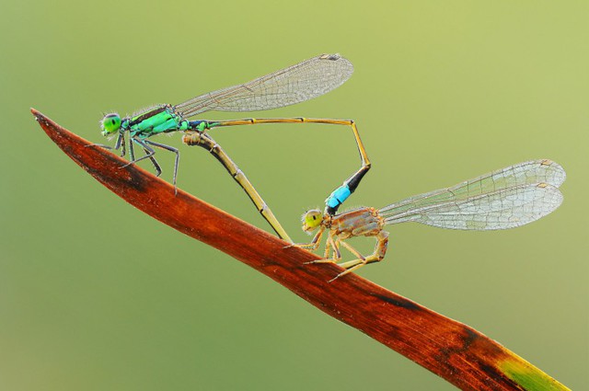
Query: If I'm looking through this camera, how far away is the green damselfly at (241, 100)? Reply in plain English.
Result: It's 8.1 cm away.
